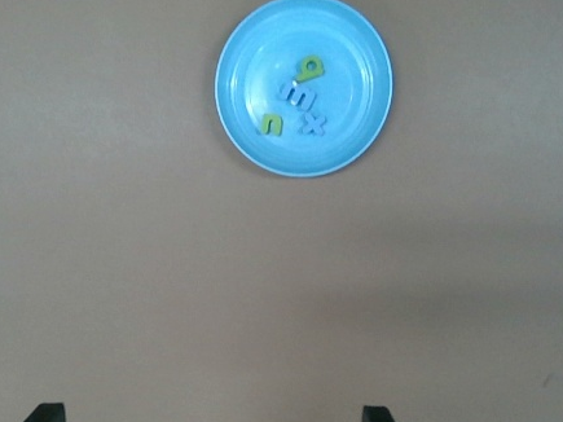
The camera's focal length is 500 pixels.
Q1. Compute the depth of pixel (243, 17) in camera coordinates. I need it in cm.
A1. 59.3 cm

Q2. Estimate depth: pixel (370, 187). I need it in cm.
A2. 61.6 cm

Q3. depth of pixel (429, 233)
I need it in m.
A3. 0.623 m

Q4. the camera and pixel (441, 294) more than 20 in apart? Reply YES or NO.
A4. YES

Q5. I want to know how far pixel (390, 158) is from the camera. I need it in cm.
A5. 61.3 cm

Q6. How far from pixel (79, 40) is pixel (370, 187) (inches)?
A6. 15.2 in

